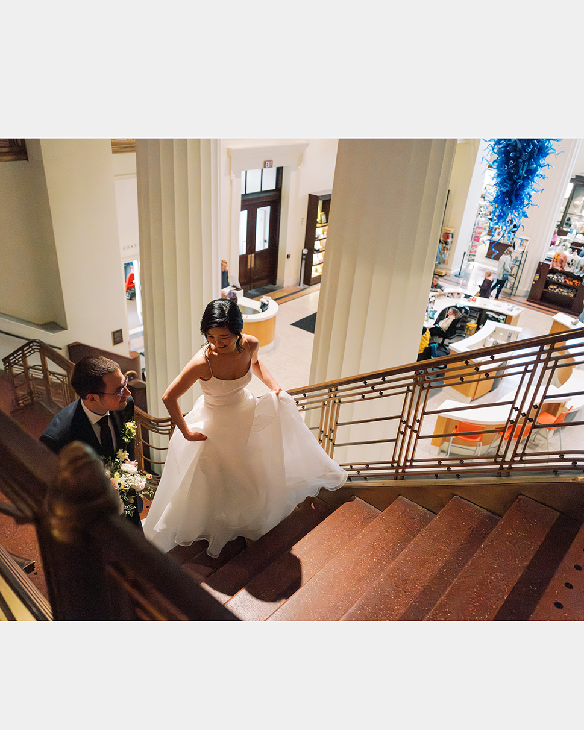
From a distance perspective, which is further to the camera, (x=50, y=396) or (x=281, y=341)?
(x=281, y=341)

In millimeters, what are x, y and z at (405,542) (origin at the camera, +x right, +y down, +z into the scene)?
(719, 1123, 3464)

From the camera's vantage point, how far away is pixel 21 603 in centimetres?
169

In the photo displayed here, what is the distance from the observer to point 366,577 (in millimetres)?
3153

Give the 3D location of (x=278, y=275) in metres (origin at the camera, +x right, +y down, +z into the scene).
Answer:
(-0.42, -2.65, 16.45)

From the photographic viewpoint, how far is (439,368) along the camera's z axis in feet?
11.8

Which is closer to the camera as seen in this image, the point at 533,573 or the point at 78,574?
the point at 78,574

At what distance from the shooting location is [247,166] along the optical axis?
13.5 metres

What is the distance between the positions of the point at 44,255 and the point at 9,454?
29.6 ft

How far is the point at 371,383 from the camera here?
3.90m

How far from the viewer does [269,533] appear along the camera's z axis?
3.87m

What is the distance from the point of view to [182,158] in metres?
5.13

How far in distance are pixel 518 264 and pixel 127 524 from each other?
678 inches

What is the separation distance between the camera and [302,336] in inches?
520

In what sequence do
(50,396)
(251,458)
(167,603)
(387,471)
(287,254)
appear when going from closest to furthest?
(167,603) → (251,458) → (387,471) → (50,396) → (287,254)

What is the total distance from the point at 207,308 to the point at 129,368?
8.25 m

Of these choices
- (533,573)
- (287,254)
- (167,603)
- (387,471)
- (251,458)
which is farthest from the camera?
(287,254)

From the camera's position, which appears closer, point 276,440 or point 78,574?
point 78,574

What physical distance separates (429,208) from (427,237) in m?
0.21

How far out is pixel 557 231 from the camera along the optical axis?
17807mm

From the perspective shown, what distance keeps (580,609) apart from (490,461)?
3.76 ft

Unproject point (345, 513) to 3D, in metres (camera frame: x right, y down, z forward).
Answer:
(0.38, 1.07, 3.95)

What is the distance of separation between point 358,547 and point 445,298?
12.0 meters
